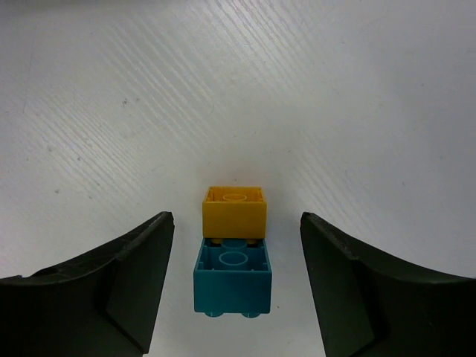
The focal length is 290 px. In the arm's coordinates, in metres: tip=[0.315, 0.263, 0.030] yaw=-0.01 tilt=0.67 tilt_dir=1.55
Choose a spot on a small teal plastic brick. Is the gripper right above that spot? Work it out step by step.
Small teal plastic brick: at (232, 271)
Where the gripper would land: (235, 218)
Gap right in the image ≈ -0.001 m
Gap up in the image ≈ -0.011 m
Image right, in the arm's axes = (cos(yaw), sin(yaw)) = (cos(-0.01), sin(-0.01)) = (1.000, -0.010)
Image up, in the arm's axes = (-sin(yaw), cos(yaw)) = (0.010, 1.000)
Move = gap right · image right + gap up · image up = -0.001 · (1.000, -0.010) + (-0.011) · (0.010, 1.000) = (-0.001, -0.011) m
Target = tip + move = (0.315, 0.263) + (-0.001, -0.011) = (0.314, 0.252) m
Distance to move = √((-0.001)² + (-0.011)²) = 0.011 m
Lined up (within 0.02 m)? 0.011 < 0.02, so yes
